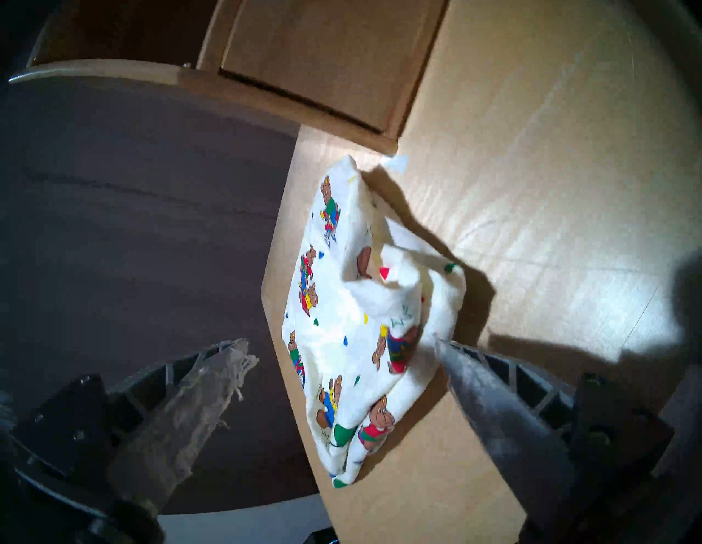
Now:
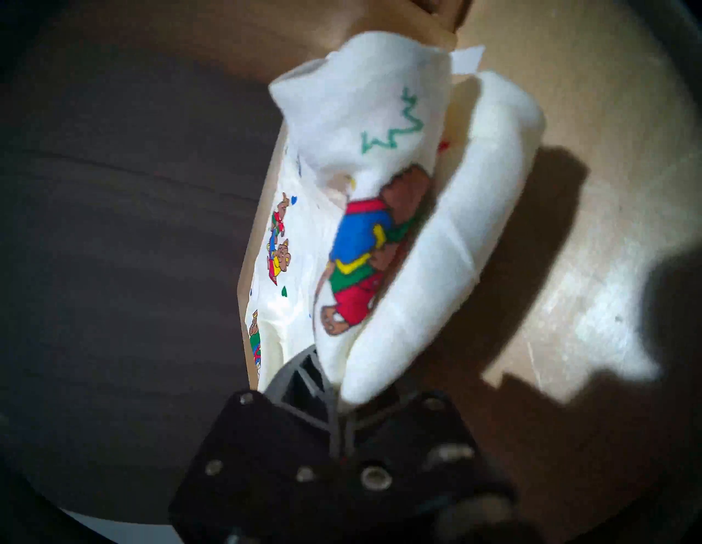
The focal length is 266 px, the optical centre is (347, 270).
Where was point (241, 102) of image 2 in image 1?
[249, 129]
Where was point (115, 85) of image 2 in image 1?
[132, 118]
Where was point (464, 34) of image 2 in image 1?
[401, 144]
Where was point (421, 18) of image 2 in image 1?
[376, 139]
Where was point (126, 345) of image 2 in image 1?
[152, 350]
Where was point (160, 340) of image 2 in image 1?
[184, 345]
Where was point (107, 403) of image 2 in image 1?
hidden
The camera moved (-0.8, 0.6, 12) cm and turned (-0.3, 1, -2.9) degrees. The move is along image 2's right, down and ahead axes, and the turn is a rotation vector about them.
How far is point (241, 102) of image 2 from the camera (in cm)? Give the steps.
Match in image 1: (249, 129)
Lens distortion: too large to triangulate
Depth by eye ≈ 78.9 cm
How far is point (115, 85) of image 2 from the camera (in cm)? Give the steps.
Match in image 1: (132, 118)
Lens distortion: too large to triangulate
Depth by eye ≈ 61.4 cm
